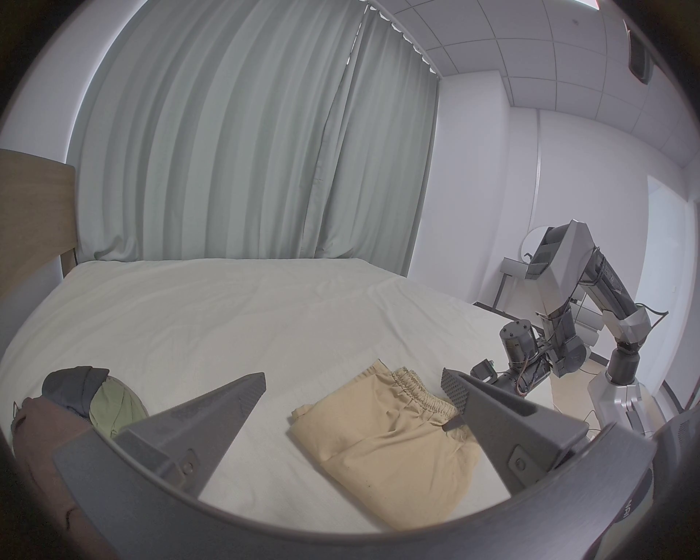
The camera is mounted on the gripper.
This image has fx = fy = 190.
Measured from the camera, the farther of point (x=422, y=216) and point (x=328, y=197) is point (x=422, y=216).
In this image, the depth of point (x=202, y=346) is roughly 1.1 feet.
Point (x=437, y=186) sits 6.1 feet from the camera.
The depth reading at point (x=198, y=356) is 1.0 feet.
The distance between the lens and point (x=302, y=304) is 2.1 feet.
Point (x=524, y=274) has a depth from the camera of 5.1 feet.
